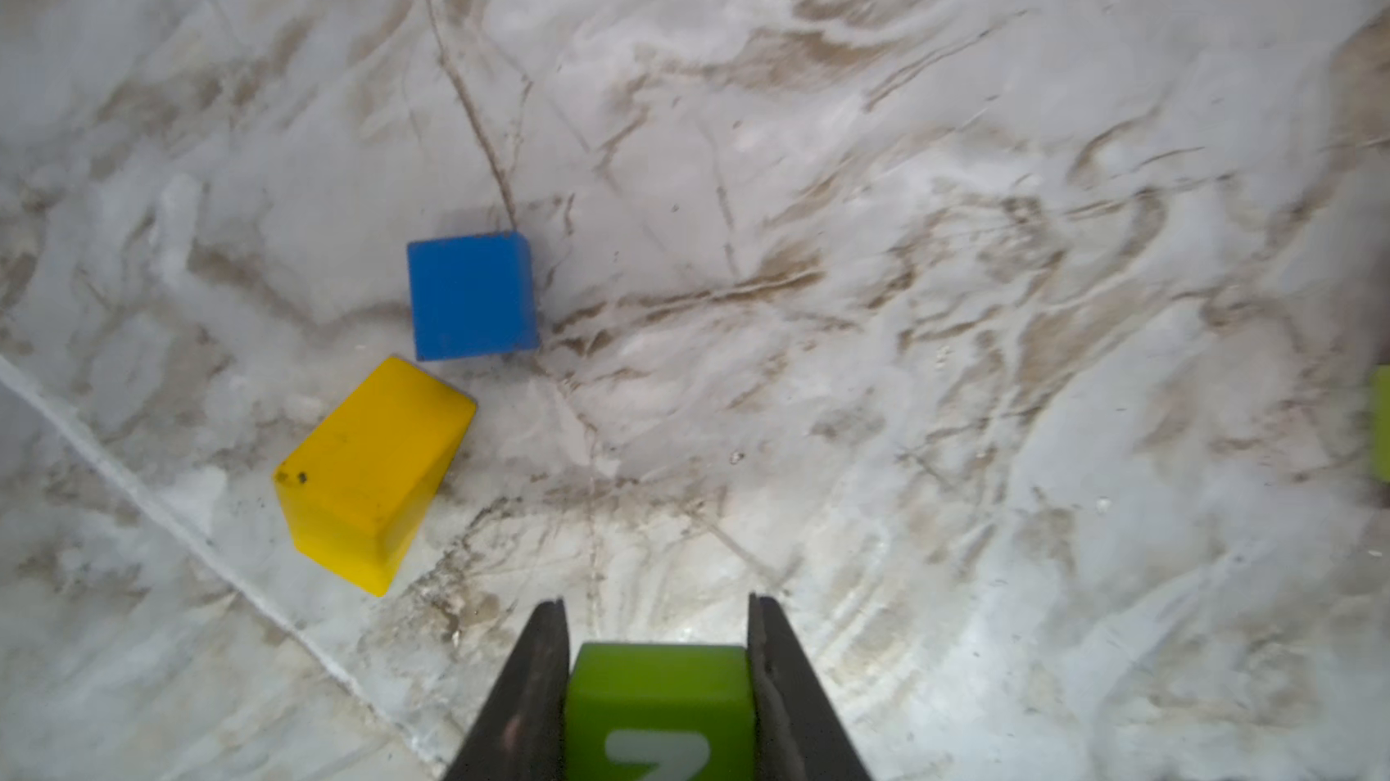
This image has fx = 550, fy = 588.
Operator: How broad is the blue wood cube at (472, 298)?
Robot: In reality, the blue wood cube at (472, 298) is 3.2 cm wide.
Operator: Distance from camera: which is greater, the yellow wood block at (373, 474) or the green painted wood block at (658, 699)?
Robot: Between the green painted wood block at (658, 699) and the yellow wood block at (373, 474), the one that lies farther from the camera is the yellow wood block.
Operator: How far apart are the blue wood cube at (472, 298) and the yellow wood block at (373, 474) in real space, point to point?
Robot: The distance separating the blue wood cube at (472, 298) and the yellow wood block at (373, 474) is roughly 4.7 cm.
